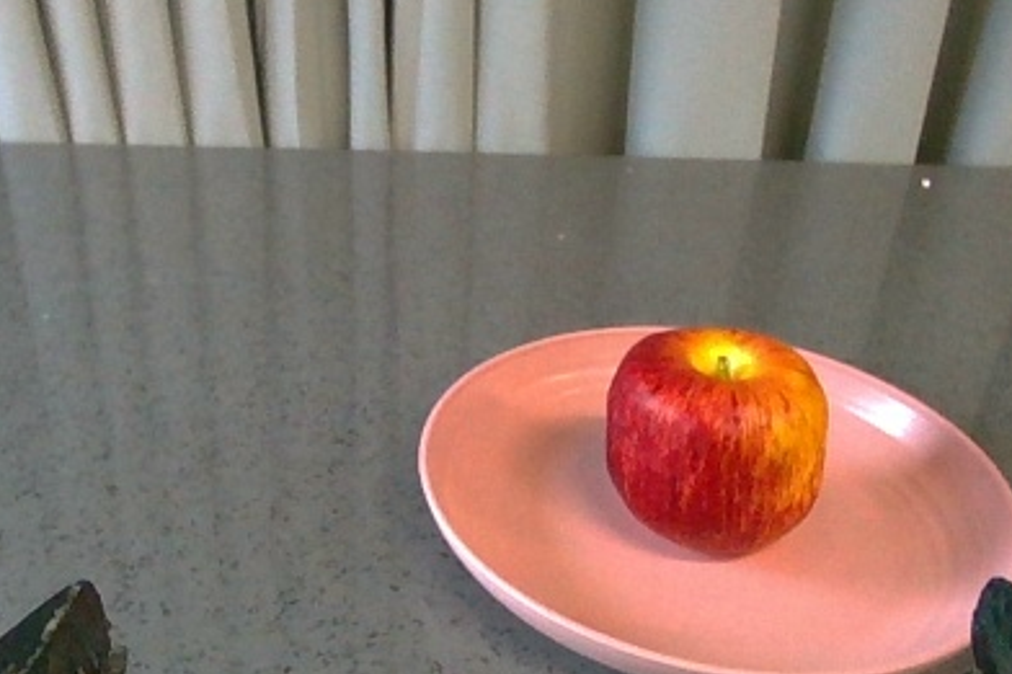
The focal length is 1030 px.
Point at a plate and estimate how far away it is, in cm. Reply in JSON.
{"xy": [858, 602], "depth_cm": 31.8}
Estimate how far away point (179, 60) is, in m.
0.701
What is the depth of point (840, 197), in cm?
67.2
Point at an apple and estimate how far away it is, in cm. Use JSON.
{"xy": [716, 442], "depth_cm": 30.4}
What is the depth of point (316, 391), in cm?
43.3
